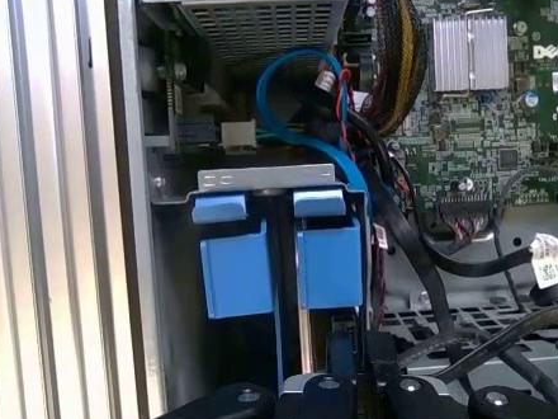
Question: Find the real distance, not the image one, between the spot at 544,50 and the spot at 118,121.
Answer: 10.0 inches

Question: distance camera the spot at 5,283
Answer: 13.0 inches

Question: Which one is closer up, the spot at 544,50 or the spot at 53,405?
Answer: the spot at 544,50

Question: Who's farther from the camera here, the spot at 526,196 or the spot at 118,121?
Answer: the spot at 526,196

